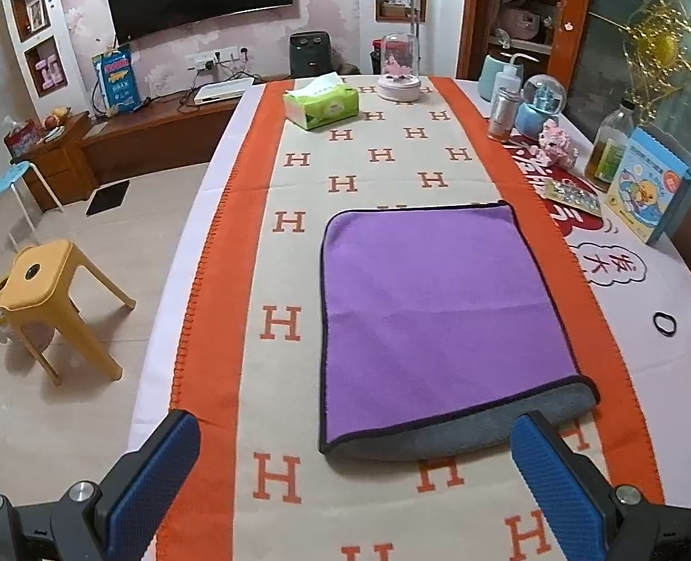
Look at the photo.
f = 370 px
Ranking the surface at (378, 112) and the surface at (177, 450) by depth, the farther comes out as the surface at (378, 112).
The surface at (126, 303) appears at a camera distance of 135.6 cm.
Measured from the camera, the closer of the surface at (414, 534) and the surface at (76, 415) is the surface at (414, 534).
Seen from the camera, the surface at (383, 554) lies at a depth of 25.5 cm.
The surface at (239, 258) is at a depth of 48.6 cm.
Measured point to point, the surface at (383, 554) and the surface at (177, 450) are 26.2 cm apart.
